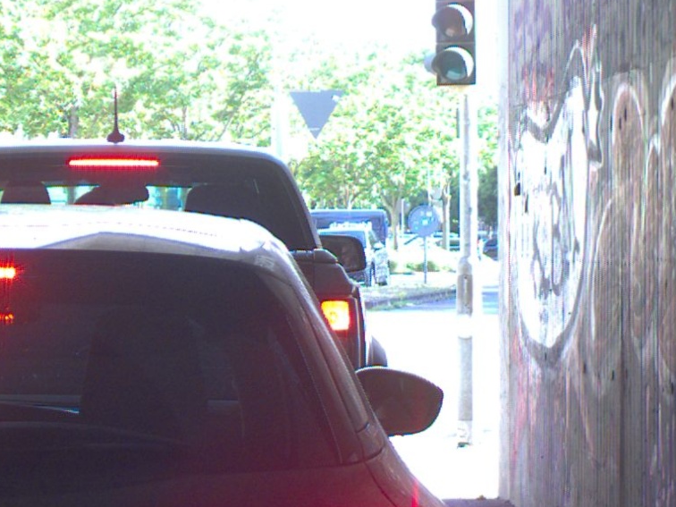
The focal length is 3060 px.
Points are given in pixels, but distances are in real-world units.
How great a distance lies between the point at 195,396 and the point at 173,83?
241 feet

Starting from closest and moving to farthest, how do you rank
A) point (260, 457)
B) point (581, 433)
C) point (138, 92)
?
point (260, 457), point (581, 433), point (138, 92)

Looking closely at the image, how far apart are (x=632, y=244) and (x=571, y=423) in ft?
6.65

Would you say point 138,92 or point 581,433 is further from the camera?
point 138,92

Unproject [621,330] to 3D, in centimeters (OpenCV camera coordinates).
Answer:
(116, 31, 1266)

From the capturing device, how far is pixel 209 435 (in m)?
4.58

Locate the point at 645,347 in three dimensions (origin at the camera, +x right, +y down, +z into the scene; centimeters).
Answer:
(120, 36, 1199)

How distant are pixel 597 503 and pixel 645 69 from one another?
2212mm

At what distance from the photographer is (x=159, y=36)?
258ft

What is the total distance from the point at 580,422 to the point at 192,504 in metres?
9.48

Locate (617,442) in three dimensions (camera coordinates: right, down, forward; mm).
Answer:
(1154, 774, 12718)

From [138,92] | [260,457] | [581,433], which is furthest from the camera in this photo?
[138,92]

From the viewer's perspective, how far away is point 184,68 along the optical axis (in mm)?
77996

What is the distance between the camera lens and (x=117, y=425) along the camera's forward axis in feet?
15.3

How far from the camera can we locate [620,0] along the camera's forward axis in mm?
12670

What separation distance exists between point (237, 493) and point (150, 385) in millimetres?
251

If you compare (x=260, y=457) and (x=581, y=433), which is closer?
(x=260, y=457)

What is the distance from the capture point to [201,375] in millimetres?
4735

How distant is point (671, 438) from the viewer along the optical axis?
451 inches

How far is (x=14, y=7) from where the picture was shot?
2368 inches

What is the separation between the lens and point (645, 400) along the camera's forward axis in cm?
1201

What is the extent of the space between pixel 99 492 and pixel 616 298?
855 centimetres

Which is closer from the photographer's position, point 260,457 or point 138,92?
point 260,457
